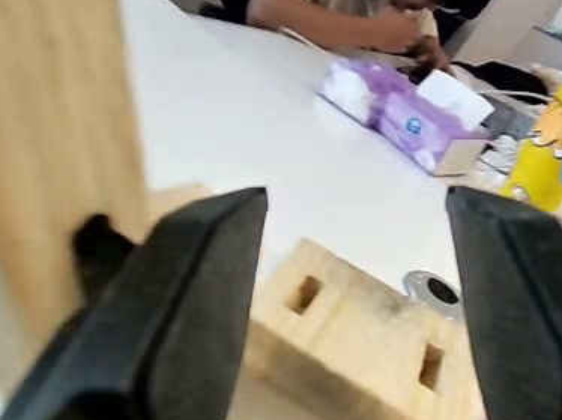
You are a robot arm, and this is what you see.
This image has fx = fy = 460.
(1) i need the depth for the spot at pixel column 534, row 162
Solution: 0.498 metres.
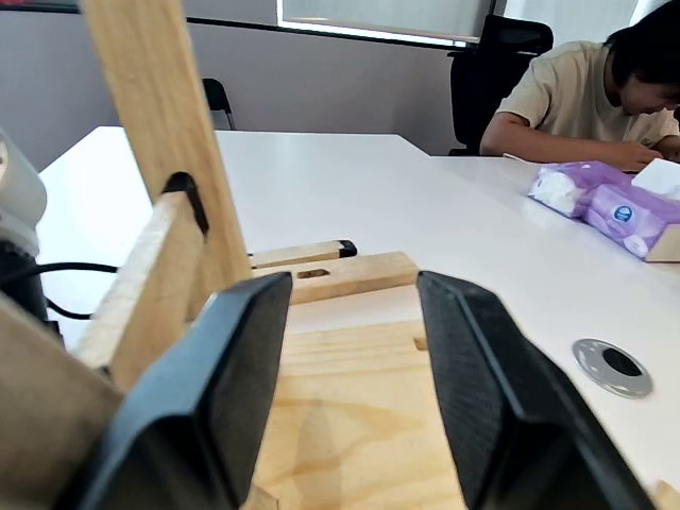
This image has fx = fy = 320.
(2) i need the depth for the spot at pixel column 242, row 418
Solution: 0.067 metres.
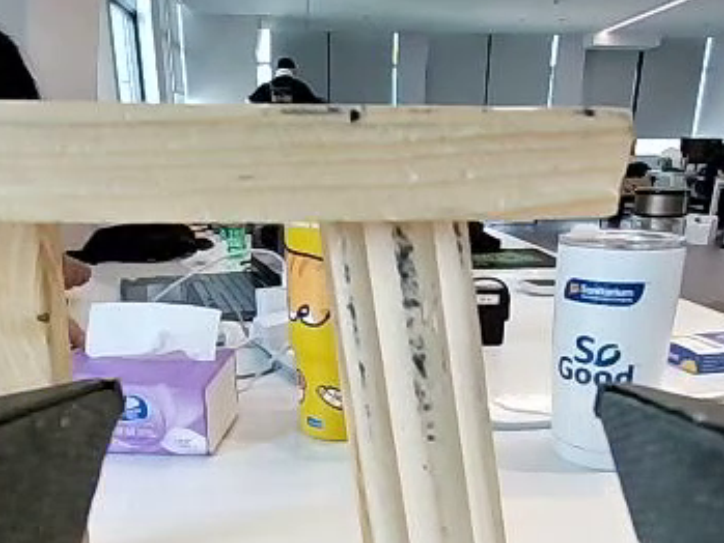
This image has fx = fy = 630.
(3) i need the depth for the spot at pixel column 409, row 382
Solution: 0.123 metres.
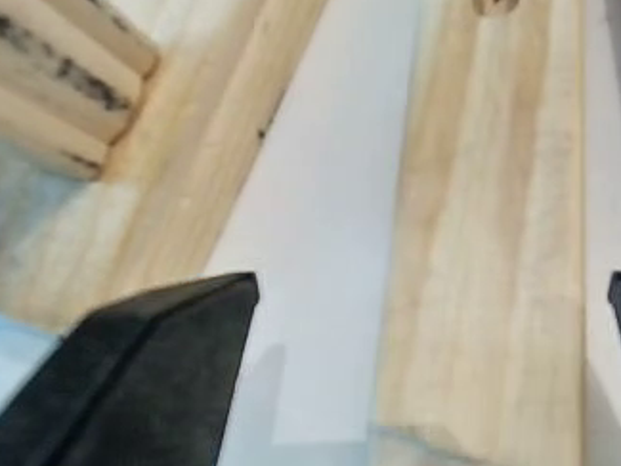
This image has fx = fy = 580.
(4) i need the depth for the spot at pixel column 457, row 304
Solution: 0.108 metres.
